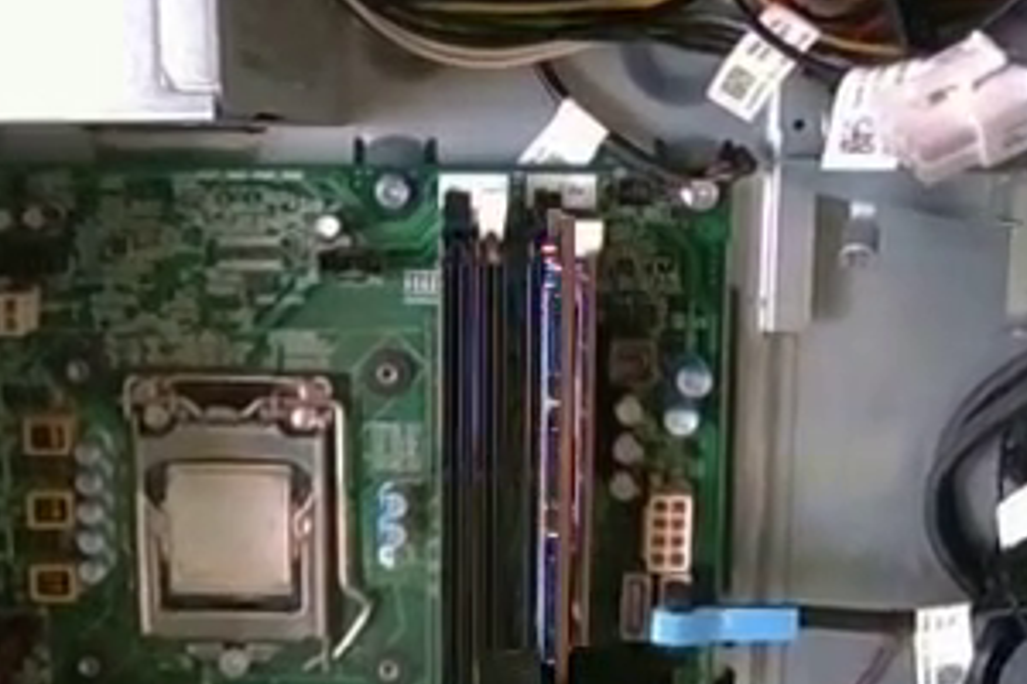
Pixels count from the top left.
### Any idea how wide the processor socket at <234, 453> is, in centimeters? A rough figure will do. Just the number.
5

